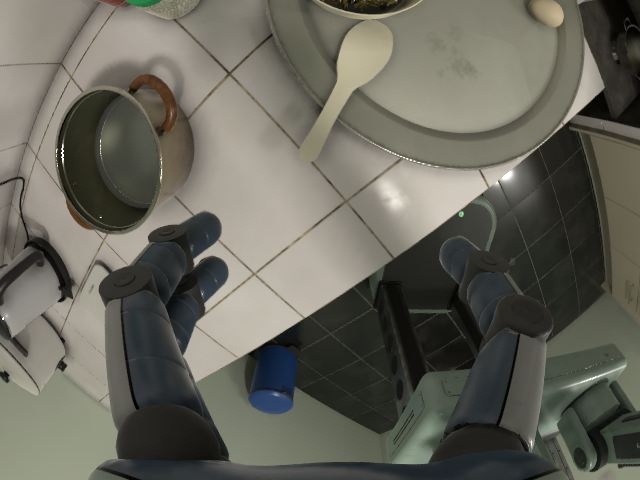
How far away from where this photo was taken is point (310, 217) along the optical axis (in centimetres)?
43.8

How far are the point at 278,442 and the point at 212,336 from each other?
1.289 meters

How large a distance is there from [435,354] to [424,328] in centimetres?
28.9

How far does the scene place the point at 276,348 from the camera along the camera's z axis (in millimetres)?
1613

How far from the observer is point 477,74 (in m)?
0.329

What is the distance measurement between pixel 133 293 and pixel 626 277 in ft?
7.407

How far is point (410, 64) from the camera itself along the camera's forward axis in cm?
33.1

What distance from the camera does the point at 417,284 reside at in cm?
113.9

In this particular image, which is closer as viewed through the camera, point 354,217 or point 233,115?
point 233,115

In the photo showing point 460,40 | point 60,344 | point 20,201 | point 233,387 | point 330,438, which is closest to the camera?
point 460,40

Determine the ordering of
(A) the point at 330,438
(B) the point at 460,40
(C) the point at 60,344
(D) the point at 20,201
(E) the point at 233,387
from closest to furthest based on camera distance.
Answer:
(B) the point at 460,40 < (D) the point at 20,201 < (C) the point at 60,344 < (E) the point at 233,387 < (A) the point at 330,438

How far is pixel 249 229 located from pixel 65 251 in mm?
470

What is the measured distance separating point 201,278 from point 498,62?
469 millimetres

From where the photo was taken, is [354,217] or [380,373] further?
[380,373]

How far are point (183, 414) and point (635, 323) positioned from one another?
2.669m

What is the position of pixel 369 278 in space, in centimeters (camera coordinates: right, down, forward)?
(21.6, 16.8, 124.0)

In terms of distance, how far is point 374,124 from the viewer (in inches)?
14.06

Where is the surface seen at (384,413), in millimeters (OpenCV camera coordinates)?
(528, 1421, 2034)

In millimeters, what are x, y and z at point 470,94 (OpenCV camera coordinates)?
(219, -211, 344)

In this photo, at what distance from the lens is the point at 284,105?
1.198 ft

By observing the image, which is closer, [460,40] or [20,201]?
[460,40]

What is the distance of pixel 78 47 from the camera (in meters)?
0.297

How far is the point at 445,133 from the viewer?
1.211ft
